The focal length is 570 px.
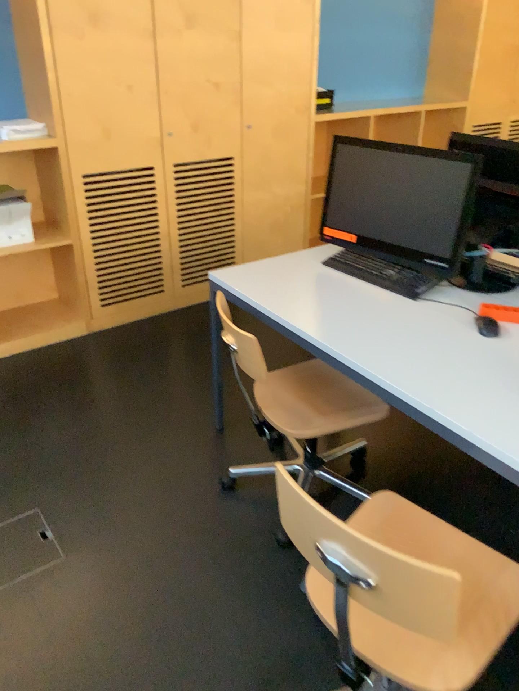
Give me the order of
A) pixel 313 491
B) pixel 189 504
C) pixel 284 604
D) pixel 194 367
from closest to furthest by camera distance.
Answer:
pixel 284 604, pixel 313 491, pixel 189 504, pixel 194 367

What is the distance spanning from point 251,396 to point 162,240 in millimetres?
1701

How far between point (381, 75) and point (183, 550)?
12.7ft

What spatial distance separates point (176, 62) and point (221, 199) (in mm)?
823

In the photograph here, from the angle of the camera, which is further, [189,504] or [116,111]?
[116,111]

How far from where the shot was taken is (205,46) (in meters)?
3.13

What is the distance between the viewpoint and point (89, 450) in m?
2.36

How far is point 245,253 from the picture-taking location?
12.5 ft

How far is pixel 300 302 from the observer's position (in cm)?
191

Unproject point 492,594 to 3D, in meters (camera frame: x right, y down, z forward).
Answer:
(0.49, 0.54, 1.21)

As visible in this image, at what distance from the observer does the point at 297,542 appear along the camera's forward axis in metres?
1.03

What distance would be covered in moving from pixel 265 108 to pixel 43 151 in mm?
1330

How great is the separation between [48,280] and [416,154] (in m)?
2.38

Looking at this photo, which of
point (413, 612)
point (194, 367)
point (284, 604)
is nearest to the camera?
point (413, 612)

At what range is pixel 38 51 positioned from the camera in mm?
2762

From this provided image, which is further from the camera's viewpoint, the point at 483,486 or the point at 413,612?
the point at 483,486

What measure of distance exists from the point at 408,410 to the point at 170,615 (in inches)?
37.0

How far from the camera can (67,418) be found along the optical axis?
2.57 m

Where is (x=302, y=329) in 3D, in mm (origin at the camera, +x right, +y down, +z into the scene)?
(136, -27, 1762)

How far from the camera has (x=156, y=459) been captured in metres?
2.32

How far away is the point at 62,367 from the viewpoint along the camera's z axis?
297cm

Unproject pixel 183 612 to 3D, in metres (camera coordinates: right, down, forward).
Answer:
(-0.22, 0.81, 1.70)

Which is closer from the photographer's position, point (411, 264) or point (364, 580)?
point (364, 580)
